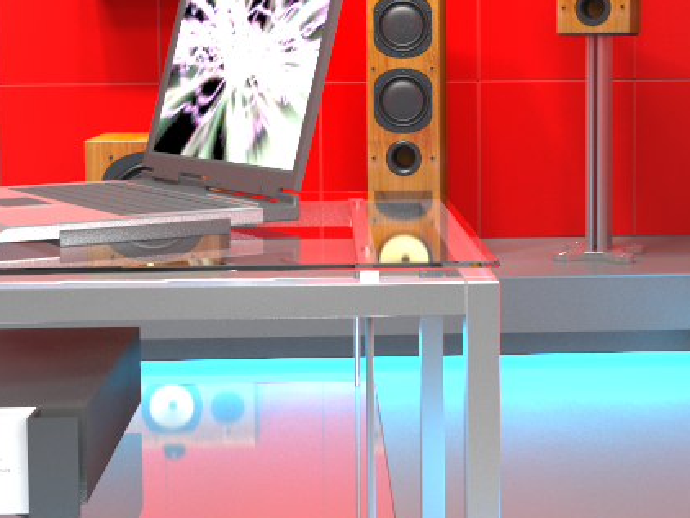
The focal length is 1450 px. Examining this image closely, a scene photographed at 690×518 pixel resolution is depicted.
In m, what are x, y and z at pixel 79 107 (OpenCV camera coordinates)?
(-0.83, -0.47, 4.53)

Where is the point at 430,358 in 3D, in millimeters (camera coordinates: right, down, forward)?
(95, 109, 1606)

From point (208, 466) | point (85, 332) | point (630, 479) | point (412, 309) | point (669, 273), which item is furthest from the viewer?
point (669, 273)

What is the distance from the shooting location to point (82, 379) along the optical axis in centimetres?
123

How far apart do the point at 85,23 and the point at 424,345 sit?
3136 millimetres

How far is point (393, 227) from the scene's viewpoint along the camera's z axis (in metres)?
1.27

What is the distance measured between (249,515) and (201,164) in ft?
1.33

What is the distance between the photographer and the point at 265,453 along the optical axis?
1340mm

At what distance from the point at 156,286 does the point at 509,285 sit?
2.83 m

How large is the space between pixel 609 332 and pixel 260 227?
114 inches

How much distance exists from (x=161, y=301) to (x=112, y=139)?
9.73 ft

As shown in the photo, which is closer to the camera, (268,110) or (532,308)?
(268,110)

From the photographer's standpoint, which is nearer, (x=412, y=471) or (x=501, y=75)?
(x=412, y=471)

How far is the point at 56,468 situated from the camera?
1.11 metres

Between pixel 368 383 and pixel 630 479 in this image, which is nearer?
pixel 368 383

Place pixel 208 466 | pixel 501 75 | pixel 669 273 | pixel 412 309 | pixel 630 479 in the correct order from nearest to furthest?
pixel 412 309
pixel 208 466
pixel 630 479
pixel 669 273
pixel 501 75

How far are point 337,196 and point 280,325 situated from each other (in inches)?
91.0

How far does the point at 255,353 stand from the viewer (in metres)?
4.05

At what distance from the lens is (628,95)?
179 inches

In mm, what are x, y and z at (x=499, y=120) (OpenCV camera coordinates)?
(489, -440, 4555)

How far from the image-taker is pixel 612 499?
2752 millimetres

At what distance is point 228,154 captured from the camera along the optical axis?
140 centimetres

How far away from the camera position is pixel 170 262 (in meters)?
1.08
